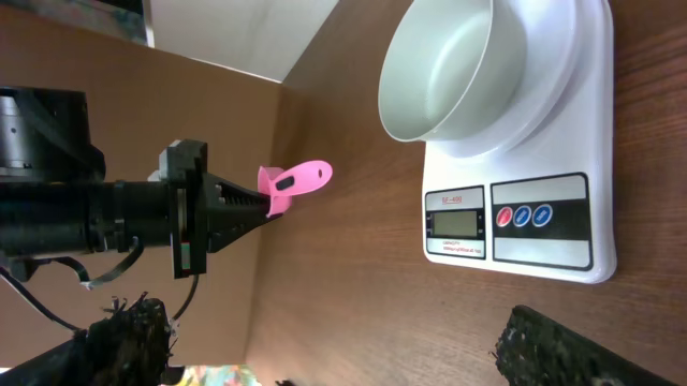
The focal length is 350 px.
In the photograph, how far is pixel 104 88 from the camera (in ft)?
2.844

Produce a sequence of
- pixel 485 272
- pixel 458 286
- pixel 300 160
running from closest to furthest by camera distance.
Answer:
pixel 485 272 < pixel 458 286 < pixel 300 160

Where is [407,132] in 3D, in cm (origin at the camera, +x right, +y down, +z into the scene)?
(5.2, -4.7, 26.9)

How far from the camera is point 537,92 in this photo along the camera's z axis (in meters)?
0.213

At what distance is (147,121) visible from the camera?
895mm

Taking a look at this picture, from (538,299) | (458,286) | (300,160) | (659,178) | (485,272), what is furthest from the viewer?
(300,160)

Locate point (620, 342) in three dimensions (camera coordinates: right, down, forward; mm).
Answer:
(150, 80, 185)

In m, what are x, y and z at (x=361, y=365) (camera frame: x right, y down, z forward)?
(0.024, 0.204, 0.409)

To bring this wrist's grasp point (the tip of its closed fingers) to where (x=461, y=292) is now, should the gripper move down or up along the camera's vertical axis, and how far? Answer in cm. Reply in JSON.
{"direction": "down", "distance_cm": 4.9}

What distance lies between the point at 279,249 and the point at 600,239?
665mm

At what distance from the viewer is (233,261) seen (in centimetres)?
94.0

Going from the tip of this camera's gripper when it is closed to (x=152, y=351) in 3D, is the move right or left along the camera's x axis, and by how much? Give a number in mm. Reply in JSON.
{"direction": "left", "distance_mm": 49}

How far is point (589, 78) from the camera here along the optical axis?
0.200m

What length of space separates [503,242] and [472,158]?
0.215 ft

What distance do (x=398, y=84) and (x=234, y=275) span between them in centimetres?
78.6

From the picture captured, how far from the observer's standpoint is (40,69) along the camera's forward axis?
82.0cm

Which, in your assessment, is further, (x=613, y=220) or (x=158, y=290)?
(x=158, y=290)

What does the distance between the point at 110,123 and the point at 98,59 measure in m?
0.170

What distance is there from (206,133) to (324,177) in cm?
80.6

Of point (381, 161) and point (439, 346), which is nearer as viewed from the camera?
point (439, 346)

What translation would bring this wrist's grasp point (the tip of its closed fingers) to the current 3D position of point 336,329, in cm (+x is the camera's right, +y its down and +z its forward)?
(-0.5, 15.4, 38.5)

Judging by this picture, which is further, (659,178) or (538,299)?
(538,299)

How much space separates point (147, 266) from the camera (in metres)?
0.850

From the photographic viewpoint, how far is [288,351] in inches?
24.98

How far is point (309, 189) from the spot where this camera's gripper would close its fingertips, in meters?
0.167

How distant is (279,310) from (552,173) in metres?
0.615

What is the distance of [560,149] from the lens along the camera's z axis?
209 mm
